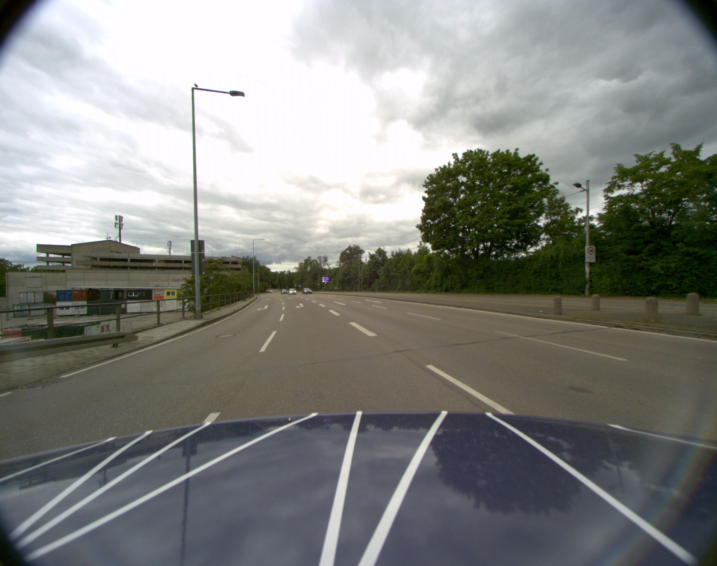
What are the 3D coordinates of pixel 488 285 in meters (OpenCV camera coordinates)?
(14.16, -0.03, 27.78)

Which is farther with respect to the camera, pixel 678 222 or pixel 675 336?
pixel 678 222

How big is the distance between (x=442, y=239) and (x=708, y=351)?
74.5ft

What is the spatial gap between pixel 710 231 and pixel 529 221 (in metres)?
9.78

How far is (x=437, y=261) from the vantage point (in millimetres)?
33233

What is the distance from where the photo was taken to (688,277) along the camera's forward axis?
14.1 meters

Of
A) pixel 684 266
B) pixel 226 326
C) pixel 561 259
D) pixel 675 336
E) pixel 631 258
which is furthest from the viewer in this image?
pixel 561 259

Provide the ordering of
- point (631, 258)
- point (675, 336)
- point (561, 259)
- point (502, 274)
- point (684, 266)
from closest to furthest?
1. point (675, 336)
2. point (684, 266)
3. point (631, 258)
4. point (561, 259)
5. point (502, 274)

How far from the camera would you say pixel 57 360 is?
17.4 feet

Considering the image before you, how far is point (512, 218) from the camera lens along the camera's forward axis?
22670mm

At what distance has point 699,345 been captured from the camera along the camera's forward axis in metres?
5.75

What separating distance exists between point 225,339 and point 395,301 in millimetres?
16521

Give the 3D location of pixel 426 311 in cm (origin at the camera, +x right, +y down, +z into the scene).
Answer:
(382, 146, 1445)

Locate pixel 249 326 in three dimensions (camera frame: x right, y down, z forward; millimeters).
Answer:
(-5028, 1836, 11411)

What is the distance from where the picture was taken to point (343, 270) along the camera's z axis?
69253 millimetres

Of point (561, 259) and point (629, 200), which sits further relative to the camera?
point (561, 259)

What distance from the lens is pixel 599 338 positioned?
6697 mm

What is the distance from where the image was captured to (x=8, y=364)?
4526mm

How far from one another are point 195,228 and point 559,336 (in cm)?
1493

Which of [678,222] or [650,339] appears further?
[678,222]

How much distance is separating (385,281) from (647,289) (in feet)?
118

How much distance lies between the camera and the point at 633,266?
16.4 metres

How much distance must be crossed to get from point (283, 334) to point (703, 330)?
39.5 feet
